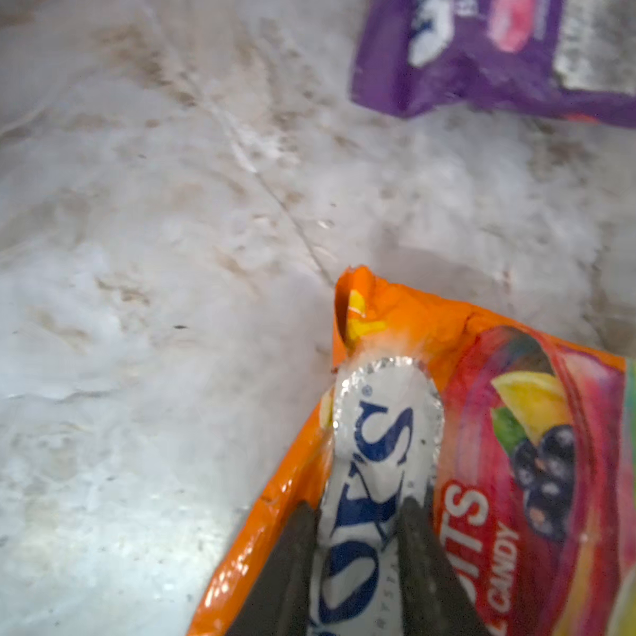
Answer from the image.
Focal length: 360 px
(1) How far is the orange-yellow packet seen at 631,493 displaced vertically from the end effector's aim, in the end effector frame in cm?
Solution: up: 1.6cm
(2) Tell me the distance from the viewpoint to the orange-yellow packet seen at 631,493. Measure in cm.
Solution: ~8.2cm
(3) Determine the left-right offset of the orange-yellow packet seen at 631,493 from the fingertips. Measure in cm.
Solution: right: 6.4cm
